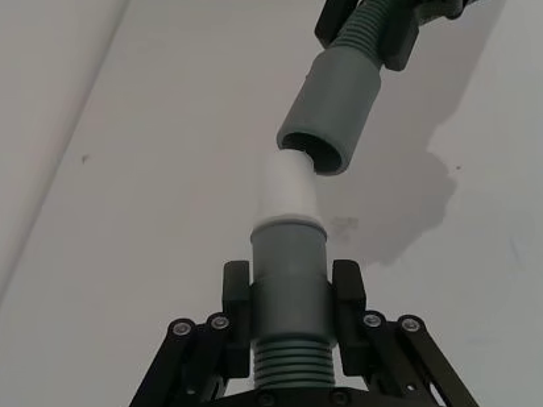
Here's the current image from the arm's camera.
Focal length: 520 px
What's the spatial distance between point (x=1, y=237) and point (x=305, y=177), in inches? Just the number.
15.6
is point (x=394, y=116) more distant from the lens than point (x=455, y=278)
Yep.
Who is nearer to the camera, point (x=488, y=261) or point (x=1, y=237)?
point (x=488, y=261)
Say which is nearer to the lens: point (x=63, y=54) or point (x=531, y=307).
point (x=531, y=307)
